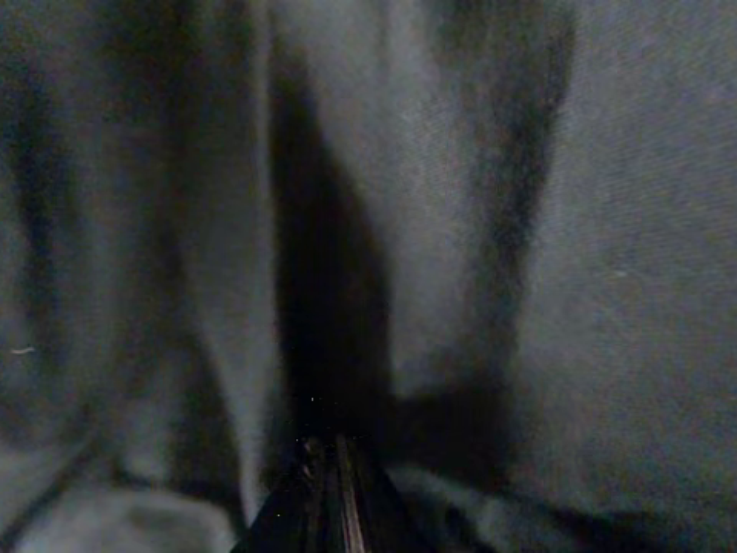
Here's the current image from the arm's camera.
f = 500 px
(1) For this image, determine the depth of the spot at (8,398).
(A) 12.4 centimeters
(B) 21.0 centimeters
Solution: (A)
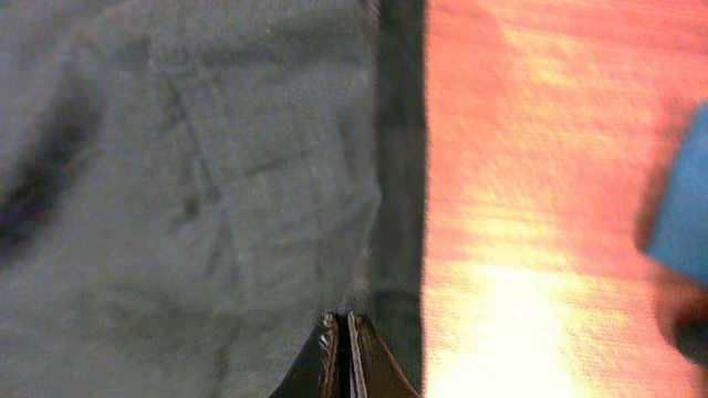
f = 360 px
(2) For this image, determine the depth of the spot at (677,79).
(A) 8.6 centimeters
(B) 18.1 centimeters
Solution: (B)
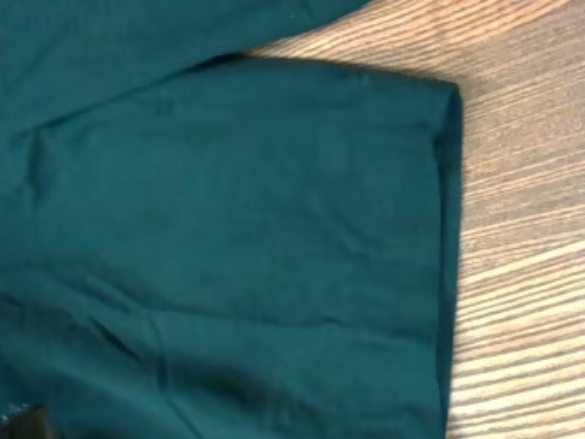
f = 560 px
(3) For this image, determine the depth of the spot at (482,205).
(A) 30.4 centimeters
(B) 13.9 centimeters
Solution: (A)
